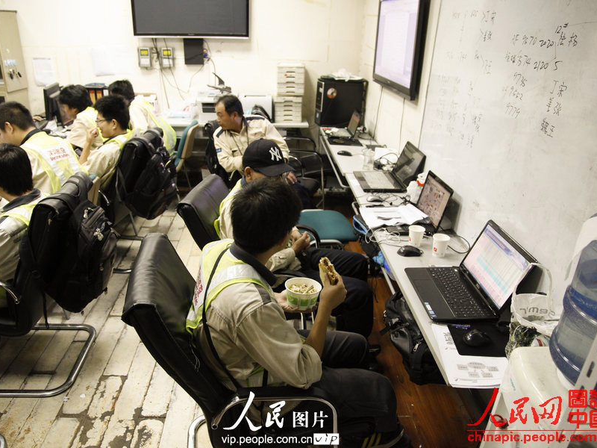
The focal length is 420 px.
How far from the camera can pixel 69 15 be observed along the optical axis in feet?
15.2

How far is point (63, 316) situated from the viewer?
2.67 m

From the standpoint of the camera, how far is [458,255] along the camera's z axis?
215 cm

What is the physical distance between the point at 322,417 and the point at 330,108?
3.74 meters

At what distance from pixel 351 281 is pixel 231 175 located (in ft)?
5.36

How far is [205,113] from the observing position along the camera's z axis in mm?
4558

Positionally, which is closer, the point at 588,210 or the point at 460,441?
the point at 588,210

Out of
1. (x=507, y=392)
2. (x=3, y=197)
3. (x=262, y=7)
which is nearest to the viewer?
(x=507, y=392)

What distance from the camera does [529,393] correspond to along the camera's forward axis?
998 mm

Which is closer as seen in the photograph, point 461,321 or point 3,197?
point 461,321

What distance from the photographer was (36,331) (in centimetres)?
254

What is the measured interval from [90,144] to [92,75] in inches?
69.9

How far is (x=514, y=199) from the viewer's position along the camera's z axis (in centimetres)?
181

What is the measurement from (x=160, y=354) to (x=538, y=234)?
4.68ft

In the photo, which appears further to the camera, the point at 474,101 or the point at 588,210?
the point at 474,101

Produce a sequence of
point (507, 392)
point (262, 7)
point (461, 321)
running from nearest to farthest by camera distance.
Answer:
point (507, 392)
point (461, 321)
point (262, 7)

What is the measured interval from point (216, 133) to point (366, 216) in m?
1.63

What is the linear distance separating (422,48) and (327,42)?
2154 mm

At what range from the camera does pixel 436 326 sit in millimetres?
1617

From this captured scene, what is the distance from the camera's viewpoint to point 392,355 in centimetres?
244

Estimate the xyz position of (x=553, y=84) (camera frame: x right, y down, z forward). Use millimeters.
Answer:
(940, -514, 1592)

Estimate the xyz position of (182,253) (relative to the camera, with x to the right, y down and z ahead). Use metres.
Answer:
(-0.97, 0.25, 3.48)

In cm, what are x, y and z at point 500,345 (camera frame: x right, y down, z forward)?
(72, 43, 154)
